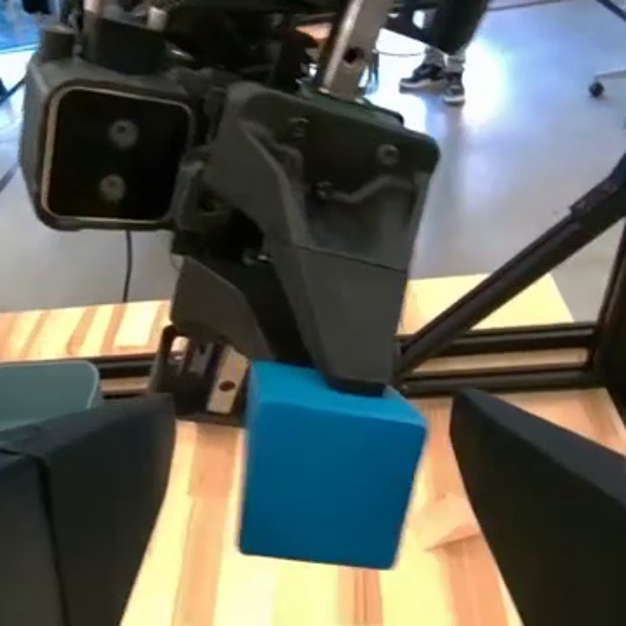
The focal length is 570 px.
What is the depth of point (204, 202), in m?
0.168
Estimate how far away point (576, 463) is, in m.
0.073
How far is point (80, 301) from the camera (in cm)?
222.4
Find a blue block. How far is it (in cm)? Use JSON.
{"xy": [332, 442], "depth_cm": 9.9}
